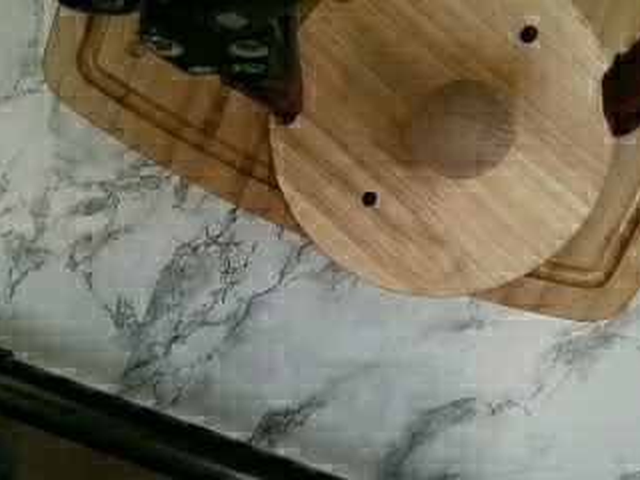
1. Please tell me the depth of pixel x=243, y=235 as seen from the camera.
0.31 meters
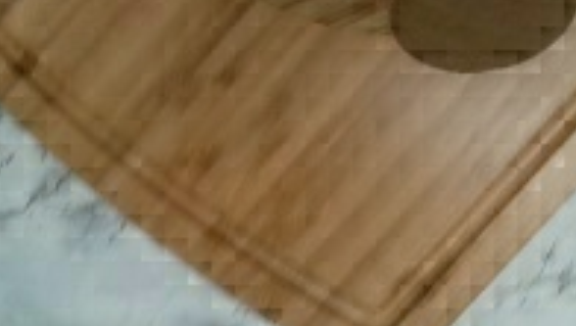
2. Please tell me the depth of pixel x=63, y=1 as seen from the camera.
0.35 meters
